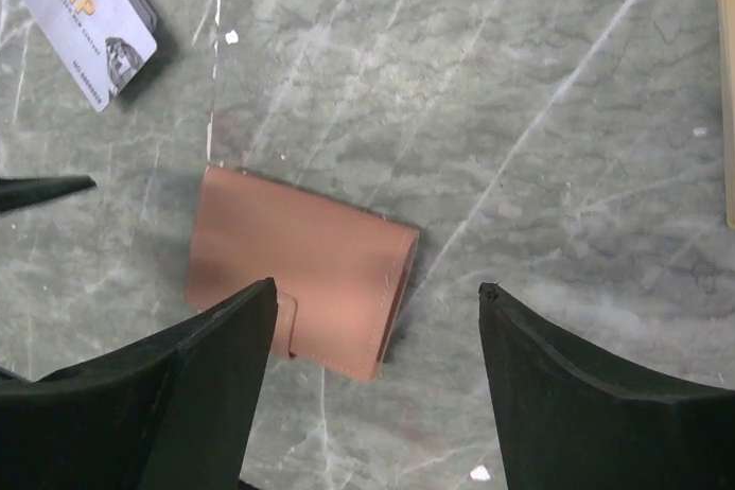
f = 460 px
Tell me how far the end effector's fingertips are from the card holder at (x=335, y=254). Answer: 5.8 centimeters
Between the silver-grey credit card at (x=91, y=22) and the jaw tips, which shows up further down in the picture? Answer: the jaw tips
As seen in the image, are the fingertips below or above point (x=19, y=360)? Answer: above
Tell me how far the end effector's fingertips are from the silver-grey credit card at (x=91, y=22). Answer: 20.3 centimeters
